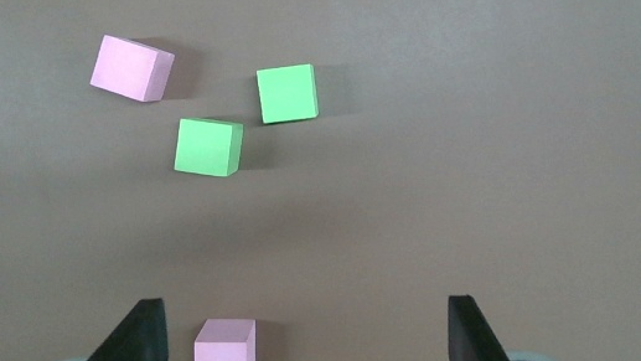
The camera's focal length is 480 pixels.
Which direction, left or right, is a sideways-moving arm going if it passes over the pink cube seen at (132, 70) before the green block seen at (289, 96)?
Right.
Sweeping a vertical line from the image's left edge toward its right, would it reach the pink cube seen at (132, 70) before the green block seen at (289, 96)?
Yes.
